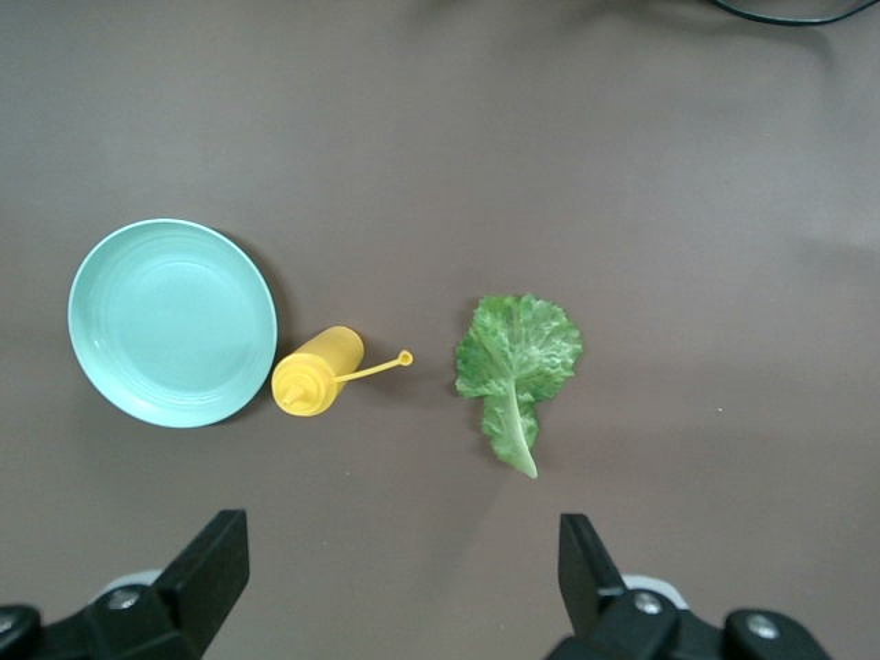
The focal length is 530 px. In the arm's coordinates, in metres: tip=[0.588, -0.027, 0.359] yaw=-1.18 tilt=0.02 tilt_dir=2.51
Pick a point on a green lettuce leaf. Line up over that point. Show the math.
Green lettuce leaf: pixel (517, 370)
Going straight down, the gripper lands at: (436, 345)
Offset right in the picture ~ 0.076 m
Offset up in the picture ~ -0.022 m
Picture right, in the arm's axes = (cos(yaw), sin(yaw)) = (cos(-1.18), sin(-1.18)) = (0.381, -0.925)
Picture up, in the arm's axes = (-sin(yaw), cos(yaw)) = (0.925, 0.381)
Move = offset right * picture right + offset up * picture up = 0.076 * (0.381, -0.925) + (-0.022) * (0.925, 0.381) = (0.009, -0.079) m
Target = tip + move = (0.588, -0.027) + (0.009, -0.079) = (0.597, -0.106) m
Distance to move = sqrt(0.009**2 + (-0.079)**2) = 0.080 m
Lined up already (within 0.02 m)? 0.080 >= 0.02, so no
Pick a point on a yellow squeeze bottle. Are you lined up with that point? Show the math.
Yellow squeeze bottle: pixel (316, 378)
Going straight down, the gripper lands at: (436, 345)
Offset right in the picture ~ -0.082 m
Offset up in the picture ~ -0.001 m
Picture right, in the arm's axes = (cos(yaw), sin(yaw)) = (cos(-1.18), sin(-1.18)) = (0.381, -0.925)
Picture up, in the arm's axes = (-sin(yaw), cos(yaw)) = (0.925, 0.381)
Move = offset right * picture right + offset up * picture up = -0.082 * (0.381, -0.925) + (-0.001) * (0.925, 0.381) = (-0.032, 0.075) m
Target = tip + move = (0.588, -0.027) + (-0.032, 0.075) = (0.556, 0.048) m
Distance to move = sqrt((-0.032)**2 + 0.075**2) = 0.082 m
Lined up (within 0.02 m)? 0.082 >= 0.02, so no
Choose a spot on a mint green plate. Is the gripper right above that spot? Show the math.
Mint green plate: pixel (172, 325)
Going straight down, the gripper lands at: (436, 345)
Offset right in the picture ~ -0.258 m
Offset up in the picture ~ 0.024 m
Picture right, in the arm's axes = (cos(yaw), sin(yaw)) = (cos(-1.18), sin(-1.18)) = (0.381, -0.925)
Picture up, in the arm's axes = (-sin(yaw), cos(yaw)) = (0.925, 0.381)
Move = offset right * picture right + offset up * picture up = -0.258 * (0.381, -0.925) + 0.024 * (0.925, 0.381) = (-0.076, 0.248) m
Target = tip + move = (0.588, -0.027) + (-0.076, 0.248) = (0.512, 0.221) m
Distance to move = sqrt((-0.076)**2 + 0.248**2) = 0.259 m
Lined up (within 0.02 m)? 0.259 >= 0.02, so no
